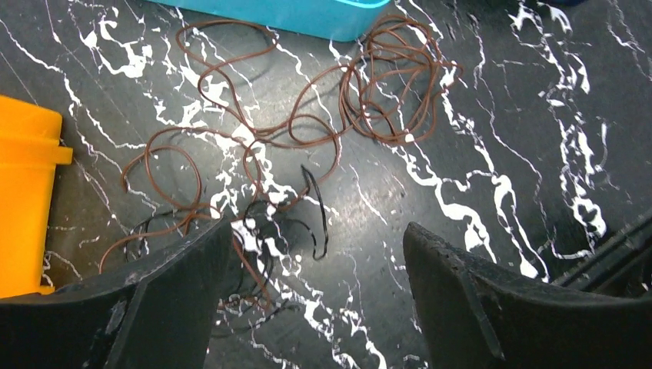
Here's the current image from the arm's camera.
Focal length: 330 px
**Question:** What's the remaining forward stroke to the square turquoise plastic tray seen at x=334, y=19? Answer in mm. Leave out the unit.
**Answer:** 136

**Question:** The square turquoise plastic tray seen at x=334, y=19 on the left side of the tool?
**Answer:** nope

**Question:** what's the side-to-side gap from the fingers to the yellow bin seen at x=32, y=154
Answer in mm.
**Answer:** 146 to the left

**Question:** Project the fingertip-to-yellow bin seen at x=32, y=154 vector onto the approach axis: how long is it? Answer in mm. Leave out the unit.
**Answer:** 39

